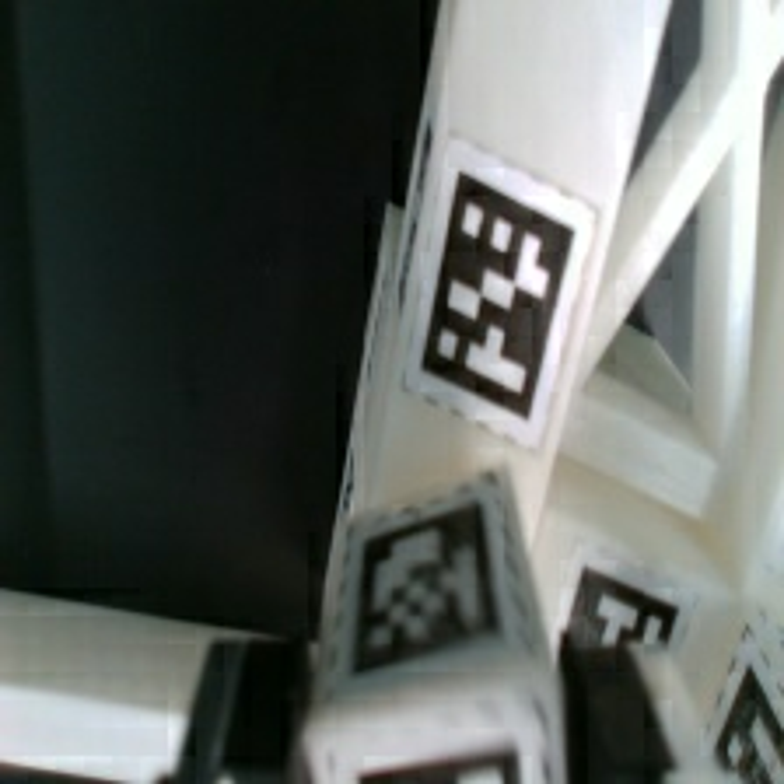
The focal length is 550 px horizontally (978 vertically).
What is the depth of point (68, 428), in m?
0.204
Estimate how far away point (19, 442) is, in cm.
20.4
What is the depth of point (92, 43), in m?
0.174
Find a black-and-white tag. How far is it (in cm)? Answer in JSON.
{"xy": [505, 253], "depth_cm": 9.0}
